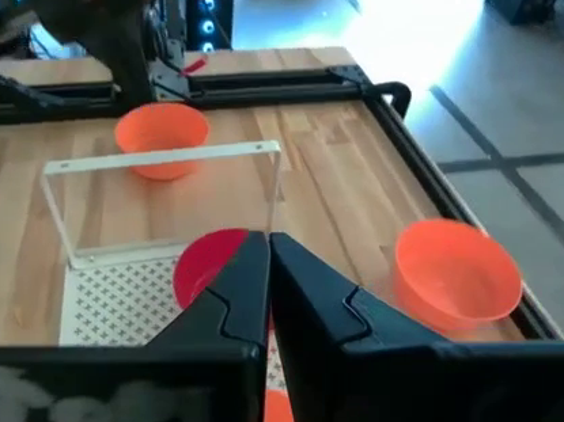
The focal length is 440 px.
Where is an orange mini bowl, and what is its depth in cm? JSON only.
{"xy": [457, 277], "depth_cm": 46.9}
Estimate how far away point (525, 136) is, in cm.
215.3
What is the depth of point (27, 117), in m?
0.632
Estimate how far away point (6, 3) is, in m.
0.275
